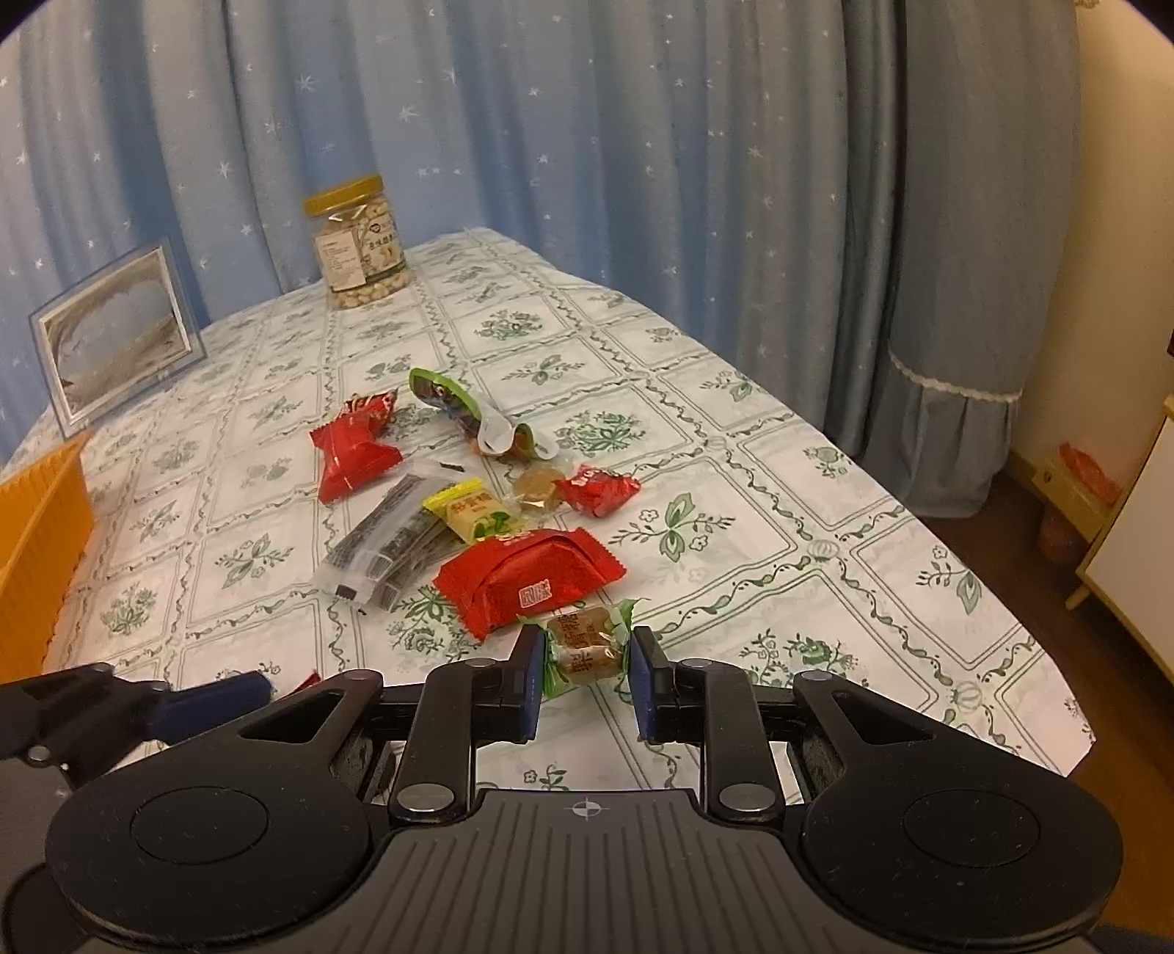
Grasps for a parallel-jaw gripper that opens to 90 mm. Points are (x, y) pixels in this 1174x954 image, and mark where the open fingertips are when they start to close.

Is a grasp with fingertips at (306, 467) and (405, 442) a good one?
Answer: Yes

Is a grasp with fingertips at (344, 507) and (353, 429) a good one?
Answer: Yes

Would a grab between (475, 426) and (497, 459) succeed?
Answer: No

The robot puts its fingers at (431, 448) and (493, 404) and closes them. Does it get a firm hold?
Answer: Yes

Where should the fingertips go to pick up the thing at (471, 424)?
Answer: [[429, 459], [503, 402]]

